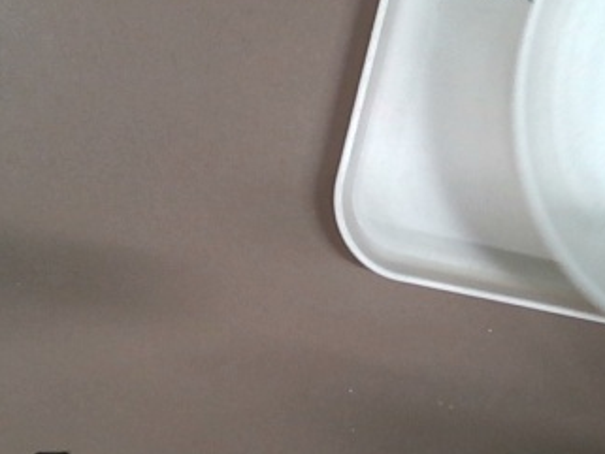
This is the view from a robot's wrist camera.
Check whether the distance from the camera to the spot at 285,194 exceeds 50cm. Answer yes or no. No.
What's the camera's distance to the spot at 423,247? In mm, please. 305
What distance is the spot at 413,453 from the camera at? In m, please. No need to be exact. 0.32
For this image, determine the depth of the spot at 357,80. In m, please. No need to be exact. 0.29
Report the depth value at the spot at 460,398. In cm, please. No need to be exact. 32
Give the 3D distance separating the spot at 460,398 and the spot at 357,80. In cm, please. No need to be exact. 15
